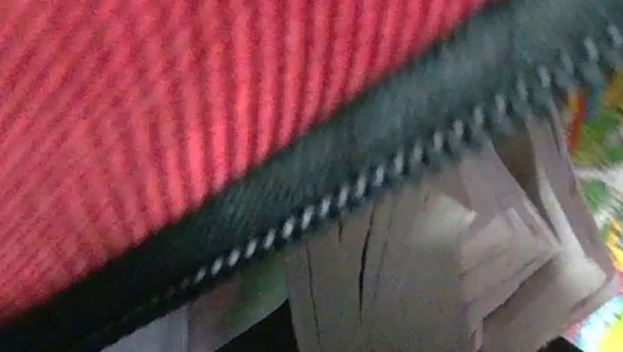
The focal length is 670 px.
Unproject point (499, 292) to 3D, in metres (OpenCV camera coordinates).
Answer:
(0.025, 0.016, 0.085)

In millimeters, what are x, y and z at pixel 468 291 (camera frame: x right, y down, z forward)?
(21, 15, 86)

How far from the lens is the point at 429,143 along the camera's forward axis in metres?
0.06

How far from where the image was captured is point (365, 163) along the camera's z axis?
0.07 metres

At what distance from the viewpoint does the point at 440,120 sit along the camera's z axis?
6.3cm

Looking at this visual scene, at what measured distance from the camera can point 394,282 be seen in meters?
0.09

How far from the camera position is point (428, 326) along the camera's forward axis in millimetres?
87

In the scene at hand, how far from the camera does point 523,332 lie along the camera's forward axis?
0.09 metres

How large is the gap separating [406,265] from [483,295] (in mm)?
11

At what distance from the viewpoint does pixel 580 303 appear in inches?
3.33

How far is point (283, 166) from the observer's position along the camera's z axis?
0.227 ft

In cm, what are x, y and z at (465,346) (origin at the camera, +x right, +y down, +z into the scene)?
(2.1, 2.3, 8.7)

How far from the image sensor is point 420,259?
0.09 metres
